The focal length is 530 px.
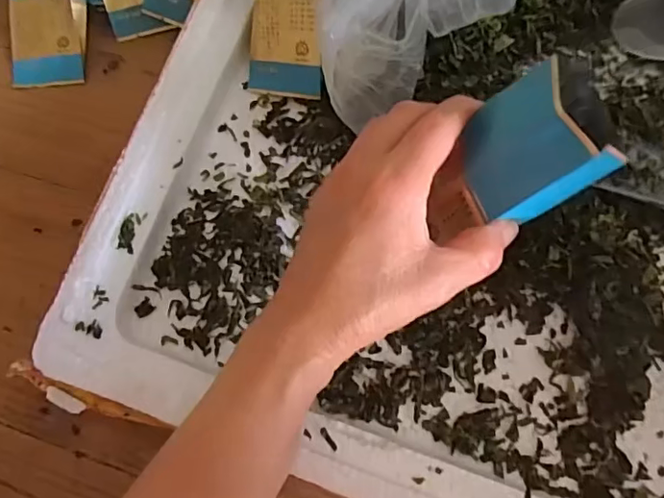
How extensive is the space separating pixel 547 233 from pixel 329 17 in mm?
171

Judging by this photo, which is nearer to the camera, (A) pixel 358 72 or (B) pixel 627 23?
(B) pixel 627 23

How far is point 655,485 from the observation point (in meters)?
0.288

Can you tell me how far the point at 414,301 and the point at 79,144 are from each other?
0.899 feet

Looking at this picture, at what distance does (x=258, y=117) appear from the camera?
347mm

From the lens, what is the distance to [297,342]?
0.236 metres

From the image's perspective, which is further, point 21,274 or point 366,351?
point 21,274

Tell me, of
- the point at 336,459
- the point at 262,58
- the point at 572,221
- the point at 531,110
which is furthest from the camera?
the point at 262,58

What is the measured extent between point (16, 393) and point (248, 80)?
24.6 cm

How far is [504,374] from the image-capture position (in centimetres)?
30.5

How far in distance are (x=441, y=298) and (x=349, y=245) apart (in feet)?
0.159

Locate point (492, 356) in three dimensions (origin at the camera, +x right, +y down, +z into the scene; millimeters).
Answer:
(90, 59, 306)

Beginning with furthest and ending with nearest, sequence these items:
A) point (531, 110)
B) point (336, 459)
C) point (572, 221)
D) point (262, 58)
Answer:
point (262, 58), point (572, 221), point (336, 459), point (531, 110)

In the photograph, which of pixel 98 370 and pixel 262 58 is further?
pixel 262 58

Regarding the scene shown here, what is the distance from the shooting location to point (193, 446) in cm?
24.8

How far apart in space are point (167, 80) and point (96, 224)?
9.9 centimetres

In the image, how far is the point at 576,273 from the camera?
0.306 meters

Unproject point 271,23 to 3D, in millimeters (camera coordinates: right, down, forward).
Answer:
(-39, -144, 329)

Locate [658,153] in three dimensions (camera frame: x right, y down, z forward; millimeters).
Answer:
(195, -58, 319)

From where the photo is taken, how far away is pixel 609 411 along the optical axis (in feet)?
0.964

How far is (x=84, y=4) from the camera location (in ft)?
1.259

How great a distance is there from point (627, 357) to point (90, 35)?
0.414m

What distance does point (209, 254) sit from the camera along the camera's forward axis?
1.067 ft
